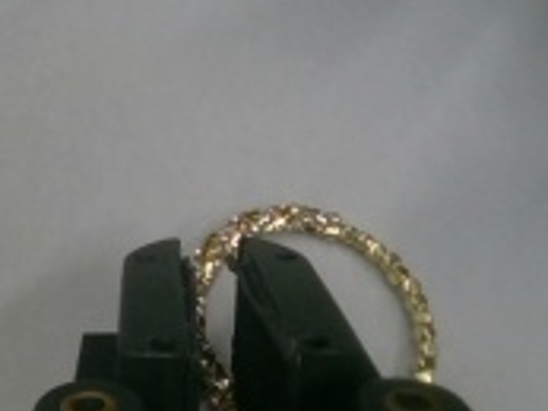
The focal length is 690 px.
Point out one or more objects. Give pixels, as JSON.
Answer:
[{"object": "gold twisted ring", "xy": [403, 295]}]

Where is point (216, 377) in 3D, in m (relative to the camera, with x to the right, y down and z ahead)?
(-0.008, 0.024, 0.094)

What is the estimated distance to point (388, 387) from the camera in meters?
0.07

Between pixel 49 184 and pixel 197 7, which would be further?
pixel 197 7

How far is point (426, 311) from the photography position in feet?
0.41

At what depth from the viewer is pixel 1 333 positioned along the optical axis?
0.336 feet

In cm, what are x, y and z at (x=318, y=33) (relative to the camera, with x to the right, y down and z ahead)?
(0.9, -3.7, 15.7)

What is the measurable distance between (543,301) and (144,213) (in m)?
0.07

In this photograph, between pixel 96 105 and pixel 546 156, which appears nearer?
pixel 96 105

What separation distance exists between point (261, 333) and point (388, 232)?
5.7 centimetres

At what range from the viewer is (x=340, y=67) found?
153mm

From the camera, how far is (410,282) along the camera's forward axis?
12.7cm

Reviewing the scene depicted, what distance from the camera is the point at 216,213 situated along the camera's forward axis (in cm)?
12.6

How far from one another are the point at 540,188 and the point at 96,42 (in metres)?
0.09

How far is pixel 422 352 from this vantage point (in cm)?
12.2

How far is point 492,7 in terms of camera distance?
17.6cm

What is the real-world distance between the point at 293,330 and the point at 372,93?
85 millimetres

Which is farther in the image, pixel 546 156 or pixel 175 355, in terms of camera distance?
pixel 546 156
